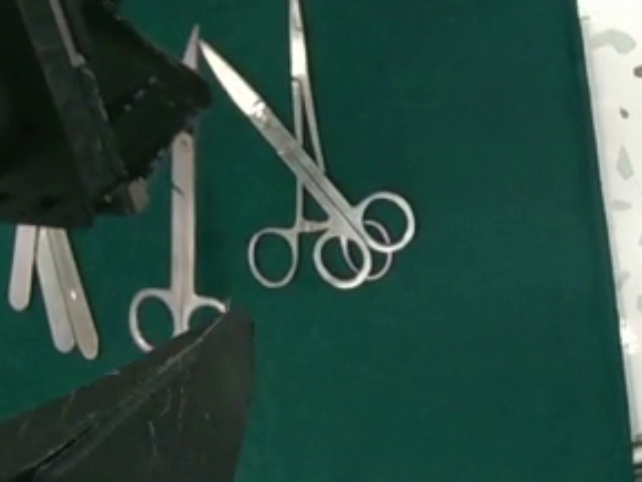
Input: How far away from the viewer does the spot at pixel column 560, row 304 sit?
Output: It's about 0.396 m away.
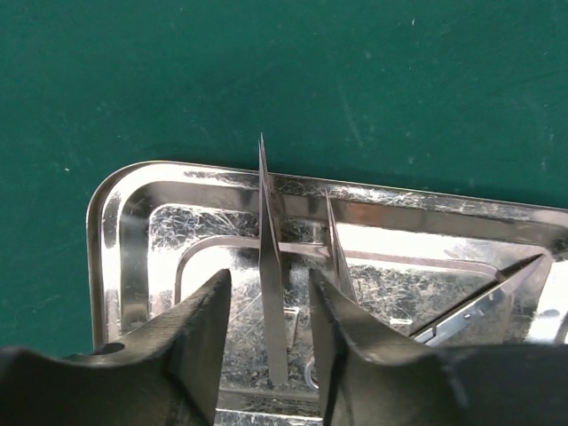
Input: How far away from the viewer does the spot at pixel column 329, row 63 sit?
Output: It's about 0.141 m away.
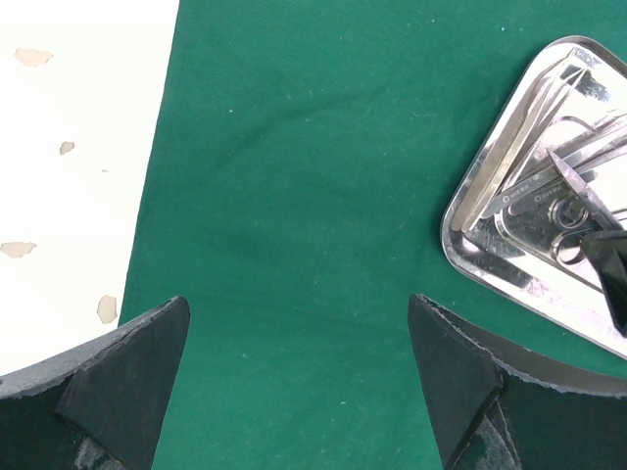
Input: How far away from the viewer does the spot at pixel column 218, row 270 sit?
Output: It's about 0.237 m away.
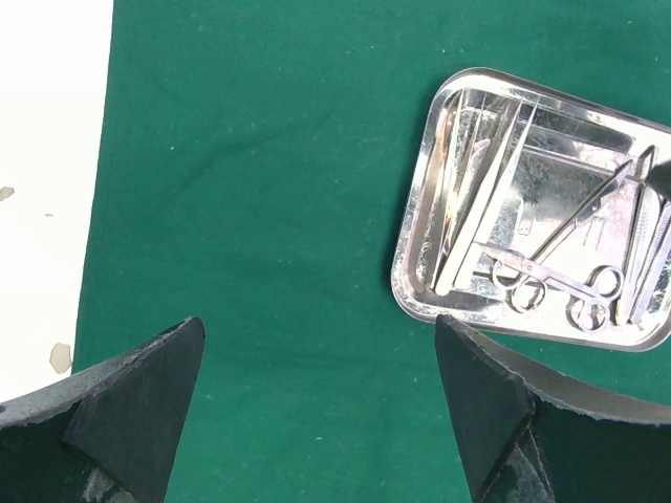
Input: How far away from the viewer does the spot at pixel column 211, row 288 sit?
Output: It's about 0.250 m away.
